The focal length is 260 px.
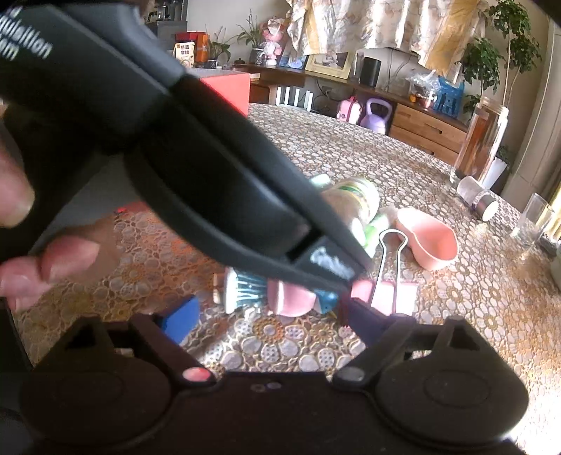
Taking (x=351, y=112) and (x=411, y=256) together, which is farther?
(x=351, y=112)

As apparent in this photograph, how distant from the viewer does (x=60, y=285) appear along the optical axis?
0.15m

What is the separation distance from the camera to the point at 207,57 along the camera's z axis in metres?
1.88

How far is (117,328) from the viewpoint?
0.252ft

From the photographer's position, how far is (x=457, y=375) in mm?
47

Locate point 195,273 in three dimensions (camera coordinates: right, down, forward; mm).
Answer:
(-58, 25, 180)

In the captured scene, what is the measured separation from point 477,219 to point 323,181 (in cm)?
27.8

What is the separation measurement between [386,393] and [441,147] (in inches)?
65.94

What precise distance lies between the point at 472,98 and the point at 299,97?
126.0 cm

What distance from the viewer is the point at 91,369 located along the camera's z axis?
0.05m

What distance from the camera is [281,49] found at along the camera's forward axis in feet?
5.31

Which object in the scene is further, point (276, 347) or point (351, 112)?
point (351, 112)

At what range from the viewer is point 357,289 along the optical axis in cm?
15.7

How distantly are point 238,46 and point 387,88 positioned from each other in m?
1.28

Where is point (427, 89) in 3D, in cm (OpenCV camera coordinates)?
(93.2, -92.1, 120.8)

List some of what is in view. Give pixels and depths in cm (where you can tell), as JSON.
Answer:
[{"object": "pink binder clip", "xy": [394, 280]}, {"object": "lace-patterned table", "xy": [438, 315]}, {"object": "pink heart-shaped dish", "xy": [430, 241], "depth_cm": 23.5}]

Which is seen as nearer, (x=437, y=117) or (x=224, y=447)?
(x=224, y=447)

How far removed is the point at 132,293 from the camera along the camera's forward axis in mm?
159
